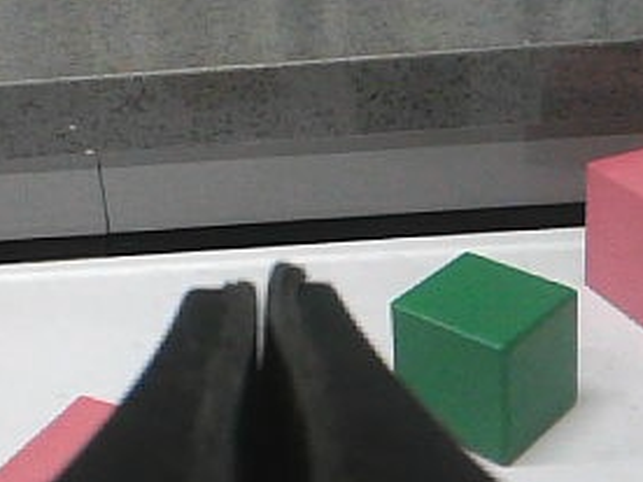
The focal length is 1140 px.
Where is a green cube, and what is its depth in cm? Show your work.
Pixel: (485, 331)
Edges: (433, 275), (562, 416)
Size in the image = √((562 - 433)² + (416 - 275)²) = 191 px
True size ≈ 6.9 cm
Distance = focal length · true size / size in the image = 1140 · 6.9 / 191 = 41.2 cm
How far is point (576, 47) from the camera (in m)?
0.524
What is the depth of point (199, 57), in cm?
55.0
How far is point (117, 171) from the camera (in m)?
0.561
